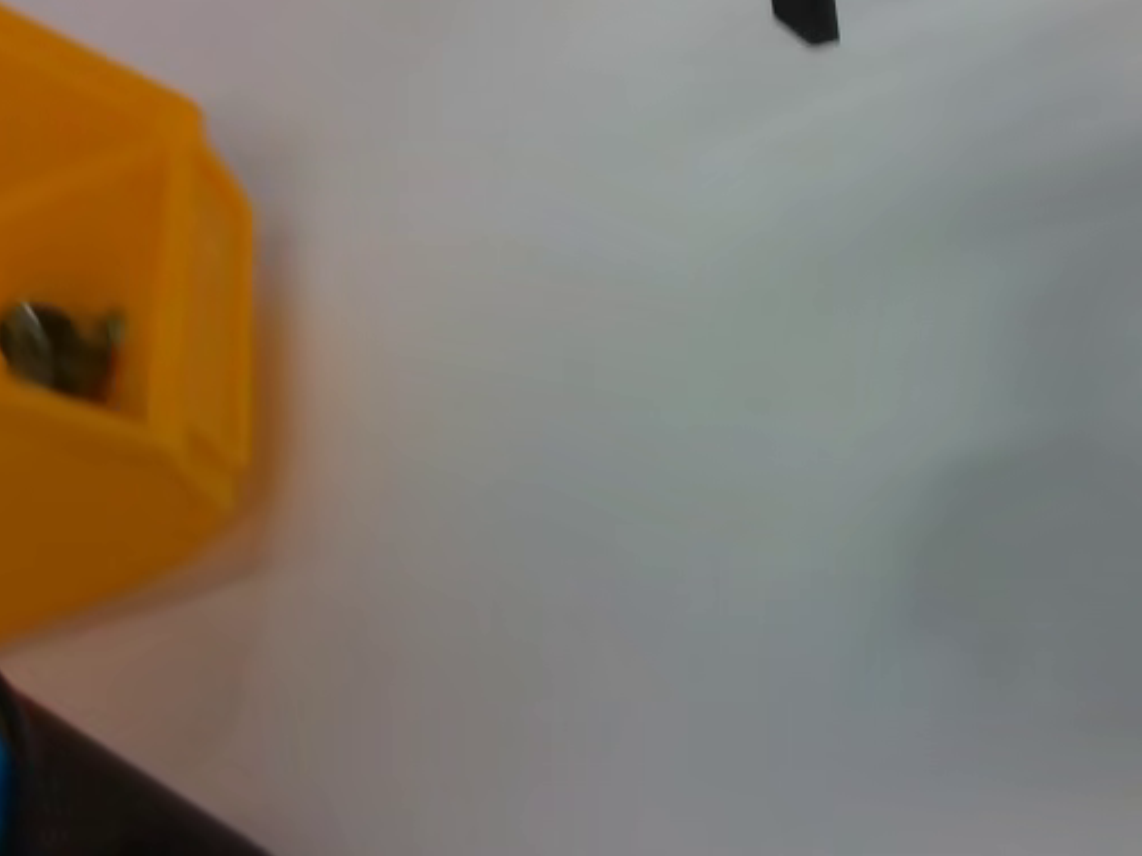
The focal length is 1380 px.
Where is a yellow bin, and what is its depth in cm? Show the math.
Location: (101, 203)
Endpoints: (106, 62), (106, 598)
Size in pixels = 598 - 62 = 536 px
Actual size ≈ 15.6 cm
Distance from the camera = focal length · actual size / size in pixels = 1380 · 15.6 / 536 = 40.2 cm
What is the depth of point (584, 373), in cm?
37.6
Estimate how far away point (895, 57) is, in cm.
41.3
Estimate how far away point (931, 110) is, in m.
0.40
